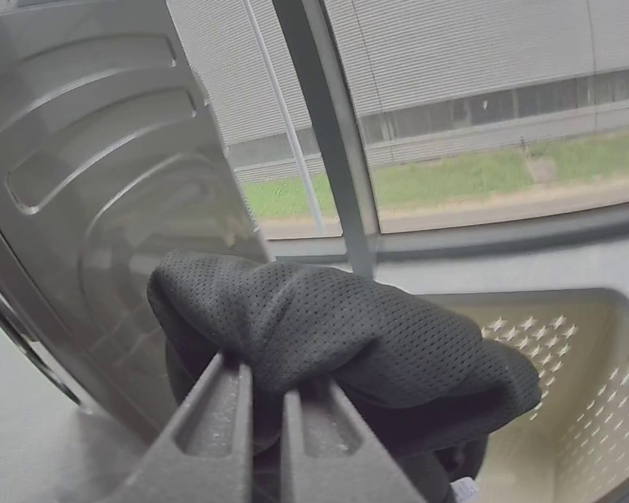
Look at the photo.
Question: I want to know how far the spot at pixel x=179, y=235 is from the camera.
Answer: The spot at pixel x=179, y=235 sits 40.2 cm from the camera.

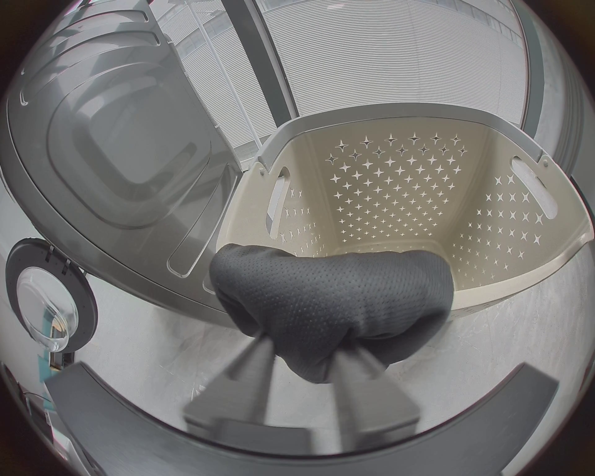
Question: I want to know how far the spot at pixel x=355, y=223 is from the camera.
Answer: The spot at pixel x=355, y=223 sits 37.9 cm from the camera.

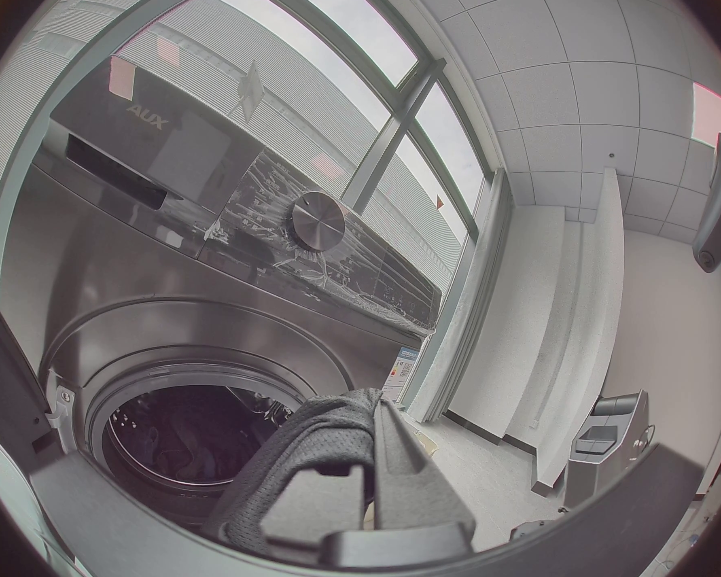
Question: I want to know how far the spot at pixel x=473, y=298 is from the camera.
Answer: The spot at pixel x=473, y=298 sits 179.3 cm from the camera.

